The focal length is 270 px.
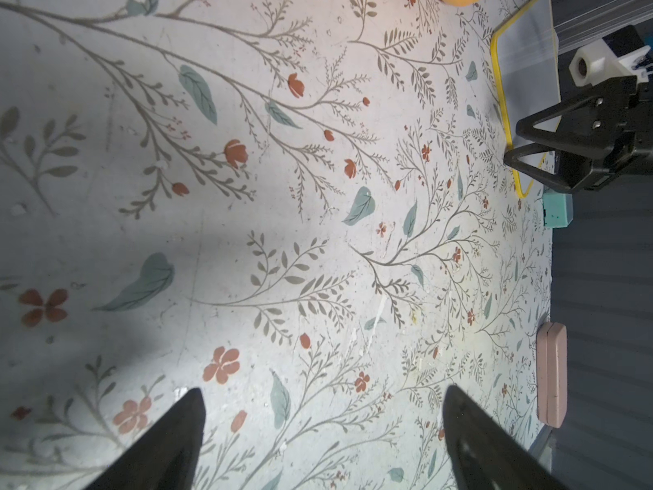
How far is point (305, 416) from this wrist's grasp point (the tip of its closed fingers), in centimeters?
7.9

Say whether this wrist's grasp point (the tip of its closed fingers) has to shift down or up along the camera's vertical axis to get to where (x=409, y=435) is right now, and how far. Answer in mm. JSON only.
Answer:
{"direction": "down", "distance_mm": 101}

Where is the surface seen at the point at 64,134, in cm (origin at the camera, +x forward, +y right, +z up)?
(9.0, -8.8, 3.5)

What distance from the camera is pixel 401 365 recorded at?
0.223m

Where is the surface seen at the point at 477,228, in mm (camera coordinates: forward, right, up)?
(313, 170, 18)

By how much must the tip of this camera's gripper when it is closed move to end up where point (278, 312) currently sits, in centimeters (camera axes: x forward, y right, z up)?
(5.2, -2.4, 1.6)

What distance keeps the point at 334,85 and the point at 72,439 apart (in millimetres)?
196

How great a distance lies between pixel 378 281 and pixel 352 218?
1.97 inches

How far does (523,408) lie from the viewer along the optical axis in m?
0.449

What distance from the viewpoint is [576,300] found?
560 mm

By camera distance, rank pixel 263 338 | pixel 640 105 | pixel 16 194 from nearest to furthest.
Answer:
1. pixel 16 194
2. pixel 263 338
3. pixel 640 105

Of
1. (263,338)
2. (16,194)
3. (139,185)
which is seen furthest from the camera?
(263,338)

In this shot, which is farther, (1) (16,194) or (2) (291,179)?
(2) (291,179)

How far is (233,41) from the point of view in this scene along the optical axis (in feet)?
0.416

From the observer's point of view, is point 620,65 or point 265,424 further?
point 620,65

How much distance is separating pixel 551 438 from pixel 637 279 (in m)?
0.341

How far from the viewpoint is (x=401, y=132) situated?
0.704 ft

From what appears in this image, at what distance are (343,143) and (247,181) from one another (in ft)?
0.233

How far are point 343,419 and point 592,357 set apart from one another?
63.1cm

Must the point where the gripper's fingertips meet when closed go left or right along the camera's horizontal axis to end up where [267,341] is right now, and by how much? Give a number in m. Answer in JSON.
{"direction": "left", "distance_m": 0.029}

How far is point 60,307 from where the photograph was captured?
0.299ft

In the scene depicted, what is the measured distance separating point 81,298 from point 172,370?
0.140ft

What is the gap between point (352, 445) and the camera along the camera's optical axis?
18.8 centimetres

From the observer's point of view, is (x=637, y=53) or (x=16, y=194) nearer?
(x=16, y=194)

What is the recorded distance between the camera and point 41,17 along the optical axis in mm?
86

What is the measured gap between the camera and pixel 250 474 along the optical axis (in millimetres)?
139

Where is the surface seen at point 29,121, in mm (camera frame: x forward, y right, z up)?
(85, -94, 37)
